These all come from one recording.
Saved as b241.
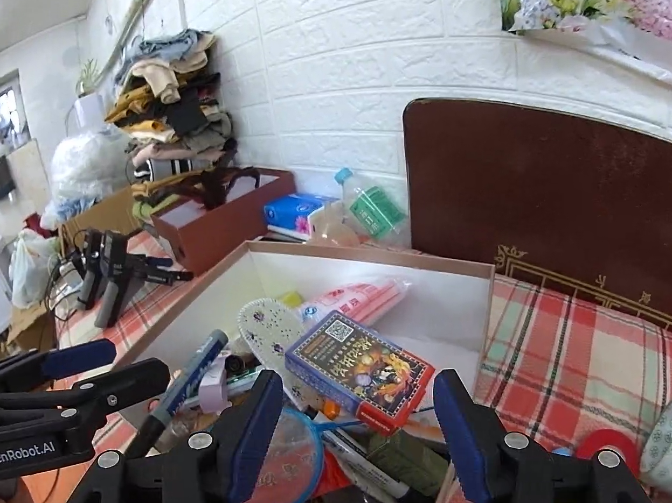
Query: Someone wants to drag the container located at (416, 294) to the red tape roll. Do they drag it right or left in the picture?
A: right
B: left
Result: A
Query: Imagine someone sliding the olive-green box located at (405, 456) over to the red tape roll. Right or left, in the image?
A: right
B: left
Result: A
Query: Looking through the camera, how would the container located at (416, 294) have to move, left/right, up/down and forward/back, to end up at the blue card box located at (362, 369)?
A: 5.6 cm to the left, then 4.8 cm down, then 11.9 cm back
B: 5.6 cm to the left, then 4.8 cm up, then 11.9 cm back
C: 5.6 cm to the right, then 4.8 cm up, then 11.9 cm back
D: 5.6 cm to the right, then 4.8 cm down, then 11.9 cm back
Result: A
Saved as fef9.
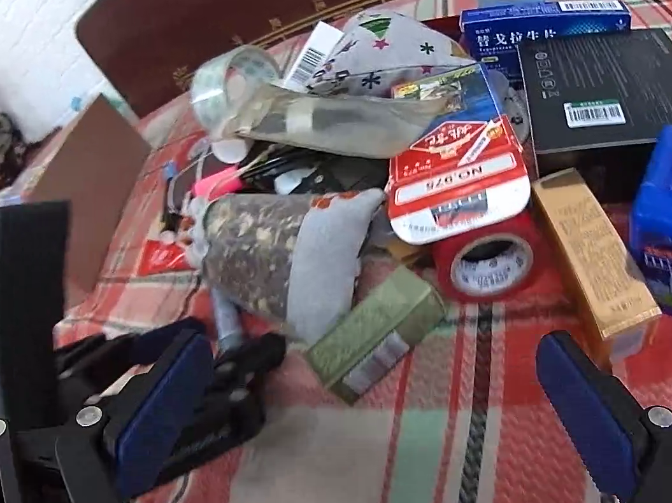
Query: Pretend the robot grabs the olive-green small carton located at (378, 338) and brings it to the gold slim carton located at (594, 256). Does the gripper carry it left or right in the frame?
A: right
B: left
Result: A
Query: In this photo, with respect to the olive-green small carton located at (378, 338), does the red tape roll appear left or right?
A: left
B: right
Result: B
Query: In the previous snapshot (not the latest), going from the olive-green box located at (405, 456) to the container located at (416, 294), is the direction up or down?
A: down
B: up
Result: B
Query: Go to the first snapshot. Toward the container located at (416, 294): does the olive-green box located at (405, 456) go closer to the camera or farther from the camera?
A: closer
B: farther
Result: B
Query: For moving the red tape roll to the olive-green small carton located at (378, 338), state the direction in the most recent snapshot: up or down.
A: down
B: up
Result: A
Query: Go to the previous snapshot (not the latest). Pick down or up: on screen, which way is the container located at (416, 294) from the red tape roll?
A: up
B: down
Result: A
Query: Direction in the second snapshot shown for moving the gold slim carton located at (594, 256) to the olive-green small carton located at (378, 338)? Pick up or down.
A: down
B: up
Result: A
